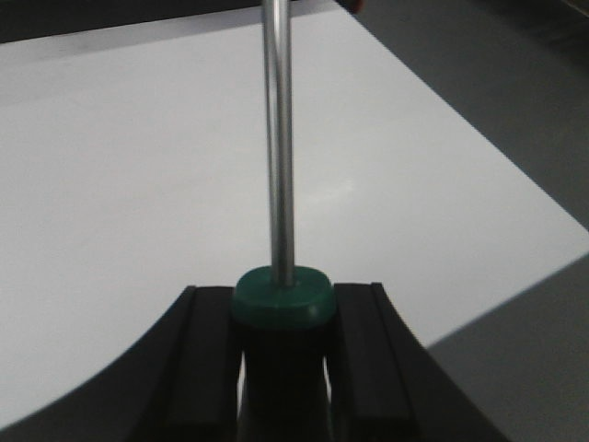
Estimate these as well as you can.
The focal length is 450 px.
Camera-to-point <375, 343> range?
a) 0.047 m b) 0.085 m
b
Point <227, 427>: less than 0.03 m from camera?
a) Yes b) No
b
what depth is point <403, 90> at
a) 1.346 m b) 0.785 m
b
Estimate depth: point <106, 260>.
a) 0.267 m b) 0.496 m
b
